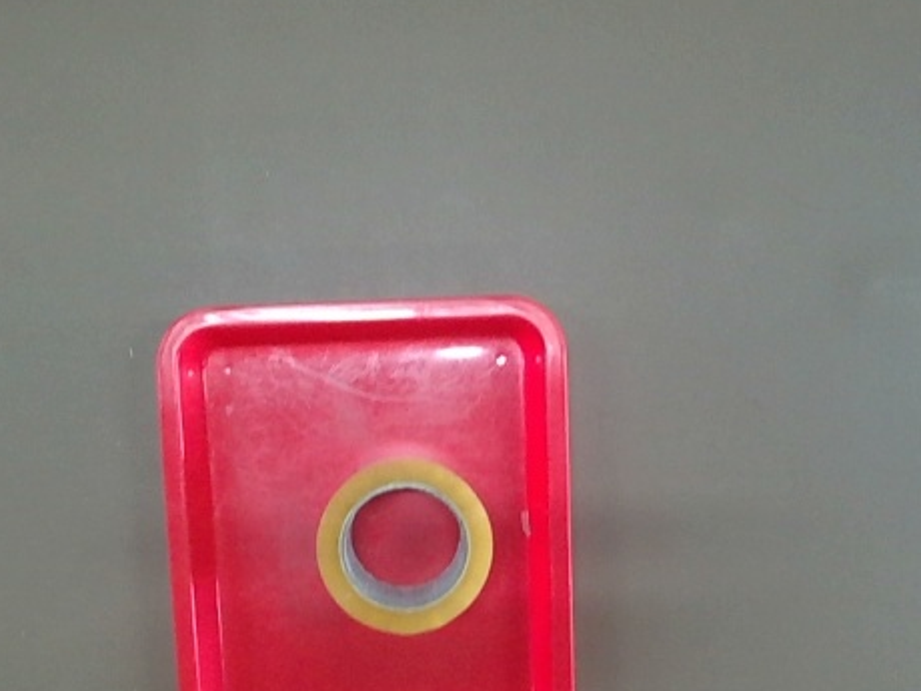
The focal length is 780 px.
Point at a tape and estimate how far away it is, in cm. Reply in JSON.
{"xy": [411, 617], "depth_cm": 49.7}
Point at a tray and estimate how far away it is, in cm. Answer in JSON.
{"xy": [265, 637], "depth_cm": 54.7}
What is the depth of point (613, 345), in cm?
53.7
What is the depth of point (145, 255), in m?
0.526
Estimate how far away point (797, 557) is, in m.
0.552
